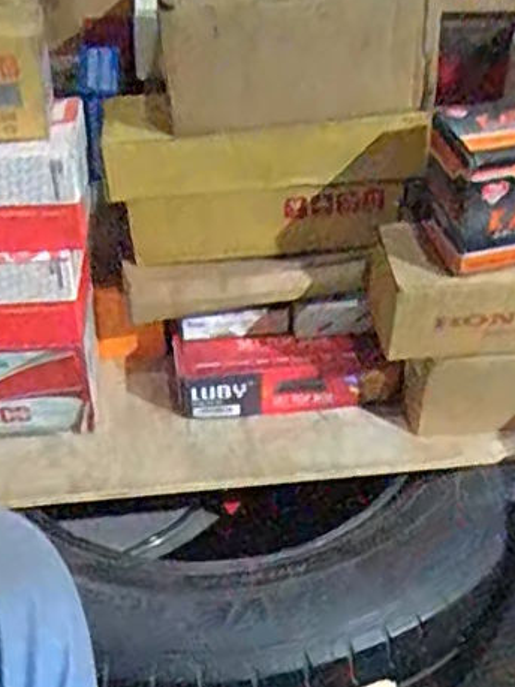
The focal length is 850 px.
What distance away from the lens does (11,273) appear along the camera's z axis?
60.7 cm

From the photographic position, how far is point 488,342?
65.4cm

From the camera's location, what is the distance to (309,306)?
2.368 ft

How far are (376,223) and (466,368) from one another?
13.6cm

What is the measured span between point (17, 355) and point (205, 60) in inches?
10.03

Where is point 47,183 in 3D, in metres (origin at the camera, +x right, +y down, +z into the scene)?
(-0.141, -0.105, 0.583)

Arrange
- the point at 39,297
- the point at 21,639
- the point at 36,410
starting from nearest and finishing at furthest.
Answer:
1. the point at 21,639
2. the point at 39,297
3. the point at 36,410

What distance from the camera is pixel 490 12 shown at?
2.701 feet

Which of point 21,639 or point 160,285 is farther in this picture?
point 160,285

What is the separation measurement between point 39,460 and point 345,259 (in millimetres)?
295

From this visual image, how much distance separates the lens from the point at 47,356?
654 mm

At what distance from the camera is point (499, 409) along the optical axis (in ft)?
2.282

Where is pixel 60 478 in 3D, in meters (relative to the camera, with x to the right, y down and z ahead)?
(-0.153, 0.106, 0.653)

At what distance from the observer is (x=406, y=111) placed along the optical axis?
652 millimetres

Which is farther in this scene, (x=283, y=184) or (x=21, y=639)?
(x=283, y=184)

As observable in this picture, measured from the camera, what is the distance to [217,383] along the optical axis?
70.2 cm

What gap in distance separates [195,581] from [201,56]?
37.1cm

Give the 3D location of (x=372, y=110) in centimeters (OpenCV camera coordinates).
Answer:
(8.5, -17.1, 65.3)

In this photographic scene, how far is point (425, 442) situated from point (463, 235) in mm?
187

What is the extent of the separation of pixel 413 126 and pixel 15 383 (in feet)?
1.189

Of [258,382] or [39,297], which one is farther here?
[258,382]

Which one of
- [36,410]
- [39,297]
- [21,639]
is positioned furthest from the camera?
[36,410]

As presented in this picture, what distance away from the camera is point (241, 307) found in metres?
0.720
